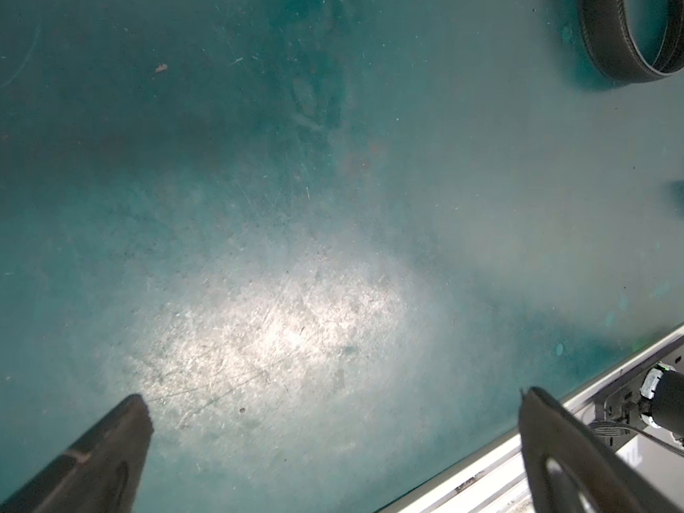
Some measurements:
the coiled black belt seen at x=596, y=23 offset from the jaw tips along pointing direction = 11.5 inches.
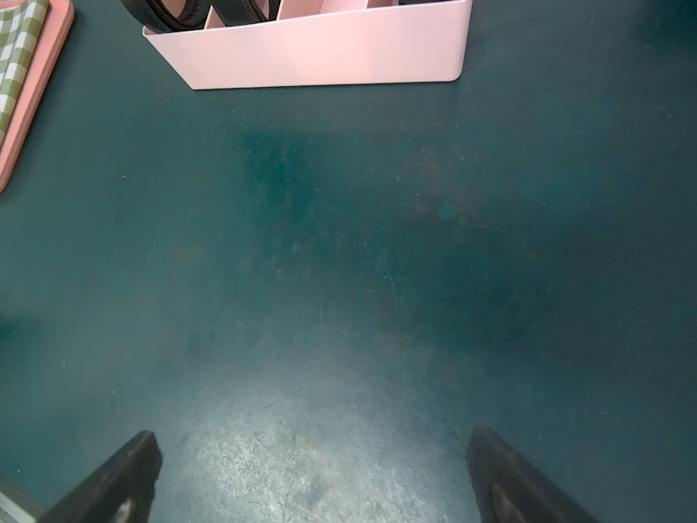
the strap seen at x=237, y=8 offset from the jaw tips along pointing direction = 10.3 inches.
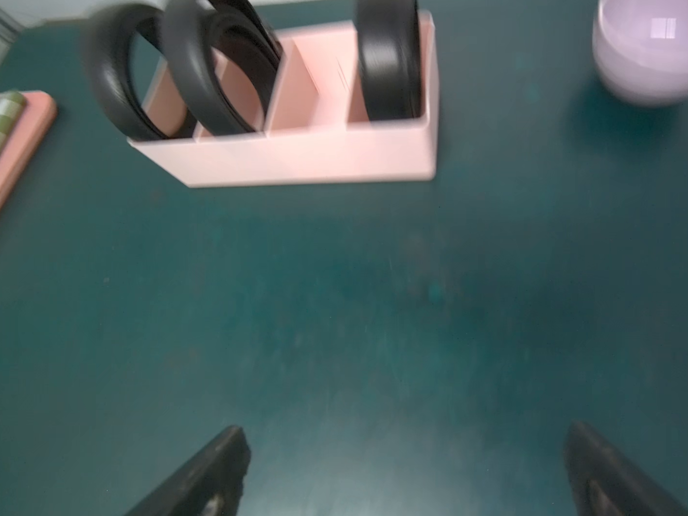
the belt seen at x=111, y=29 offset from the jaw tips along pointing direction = 10.3 inches.
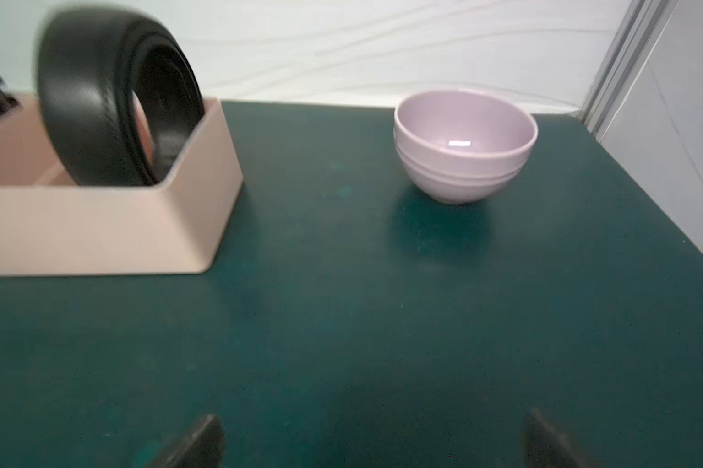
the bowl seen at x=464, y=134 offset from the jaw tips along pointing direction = 10.8 inches.
